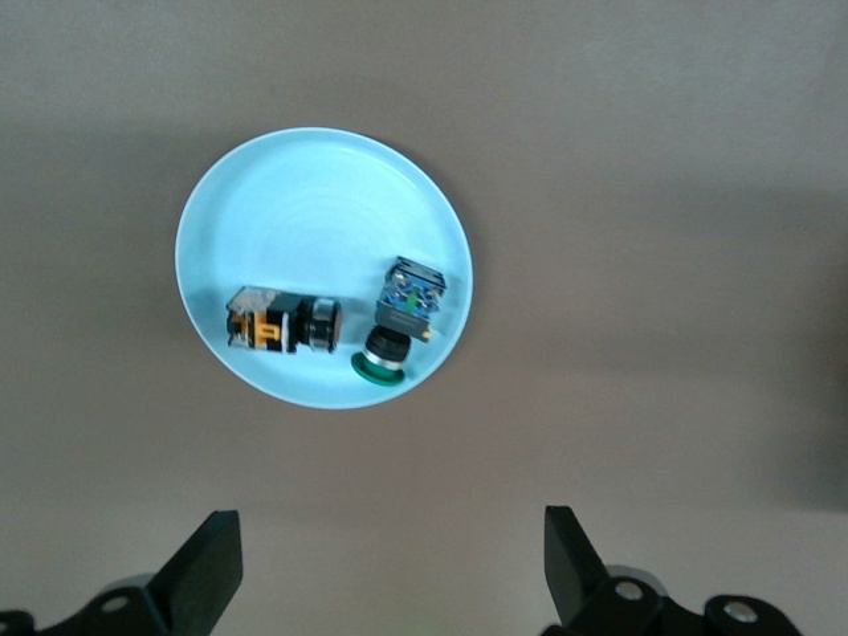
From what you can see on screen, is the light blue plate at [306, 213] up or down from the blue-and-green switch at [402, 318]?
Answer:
Up
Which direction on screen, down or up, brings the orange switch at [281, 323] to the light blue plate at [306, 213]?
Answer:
Up
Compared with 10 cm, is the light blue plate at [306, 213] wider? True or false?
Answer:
True
